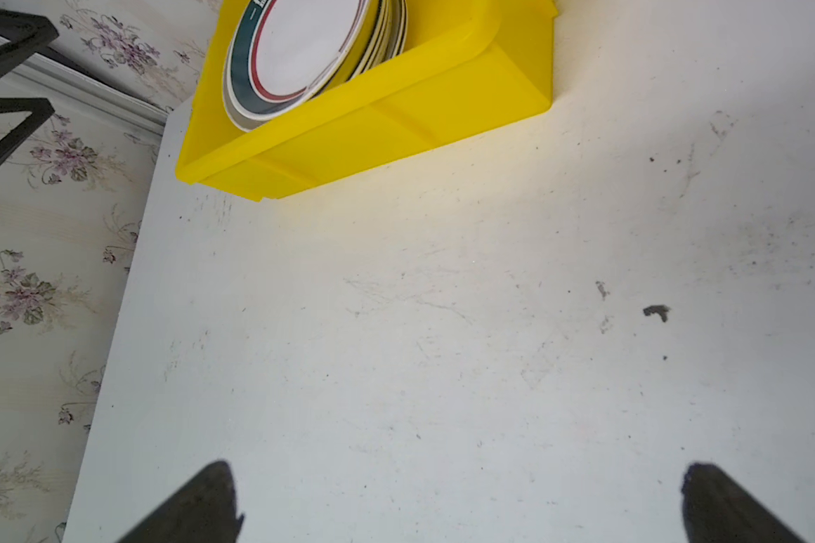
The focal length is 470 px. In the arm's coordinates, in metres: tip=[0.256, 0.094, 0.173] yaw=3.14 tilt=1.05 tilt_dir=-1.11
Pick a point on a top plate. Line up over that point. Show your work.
Top plate: pixel (308, 20)
Going straight down, the gripper lands at: (676, 461)
Gap right in the image ≈ -0.240 m
Gap up in the image ≈ 0.344 m
Image right, in the arm's axes = (cos(yaw), sin(yaw)) = (cos(3.14), sin(3.14)) = (-1.000, 0.002)
Image up, in the arm's axes = (-sin(yaw), cos(yaw)) = (-0.002, -1.000)
Move = gap right * image right + gap up * image up = -0.240 * (-1.000, 0.002) + 0.344 * (-0.002, -1.000) = (0.239, -0.344) m
New position = tip + move = (0.256, 0.094) + (0.239, -0.344) = (0.495, -0.250) m
Length of the move = sqrt(0.239^2 + (-0.344)^2) = 0.419 m
Lined up before moving (within 0.02 m)? 0.419 >= 0.02, so no
